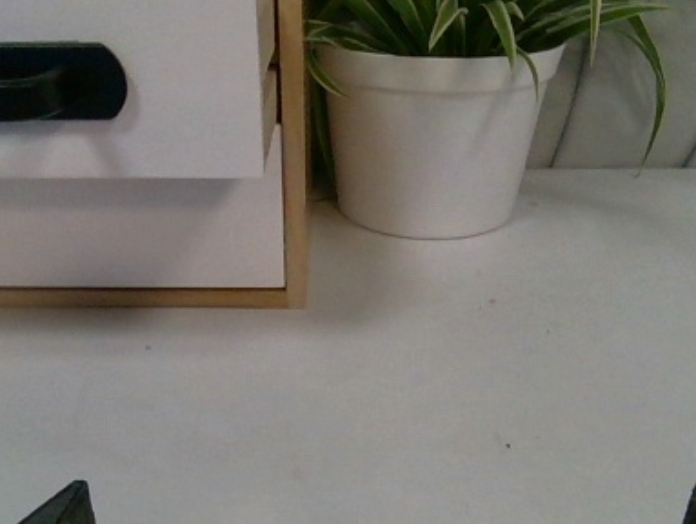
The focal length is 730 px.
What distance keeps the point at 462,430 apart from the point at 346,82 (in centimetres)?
26.3

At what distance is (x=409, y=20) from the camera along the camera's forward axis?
47.7 cm

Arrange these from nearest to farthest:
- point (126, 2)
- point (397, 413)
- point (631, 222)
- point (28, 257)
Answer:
point (126, 2)
point (397, 413)
point (28, 257)
point (631, 222)

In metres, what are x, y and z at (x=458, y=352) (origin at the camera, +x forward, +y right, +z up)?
(0.414, 0.063, -0.052)

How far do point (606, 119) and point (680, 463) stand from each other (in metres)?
0.41

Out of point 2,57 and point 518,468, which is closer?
point 2,57

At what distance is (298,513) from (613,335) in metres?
0.23

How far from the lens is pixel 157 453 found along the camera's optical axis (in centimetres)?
32.8

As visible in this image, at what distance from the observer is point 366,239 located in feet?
1.80

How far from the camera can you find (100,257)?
0.43 m

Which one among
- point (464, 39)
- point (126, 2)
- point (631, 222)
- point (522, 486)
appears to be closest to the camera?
point (126, 2)

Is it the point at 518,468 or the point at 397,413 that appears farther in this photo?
the point at 397,413

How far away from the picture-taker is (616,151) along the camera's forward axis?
2.252 feet

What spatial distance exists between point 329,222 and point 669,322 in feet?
0.83

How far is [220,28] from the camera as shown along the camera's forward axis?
28.5 cm

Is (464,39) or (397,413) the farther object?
(464,39)

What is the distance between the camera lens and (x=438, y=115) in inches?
19.51

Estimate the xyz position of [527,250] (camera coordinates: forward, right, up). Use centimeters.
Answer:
(53.9, 13.1, 0.8)

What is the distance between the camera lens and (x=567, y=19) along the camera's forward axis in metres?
0.51

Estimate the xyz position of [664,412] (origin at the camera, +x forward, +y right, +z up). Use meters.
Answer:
(0.369, 0.161, -0.077)

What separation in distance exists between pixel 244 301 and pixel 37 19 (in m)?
0.21

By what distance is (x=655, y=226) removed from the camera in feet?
1.90

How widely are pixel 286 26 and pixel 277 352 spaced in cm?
17.2
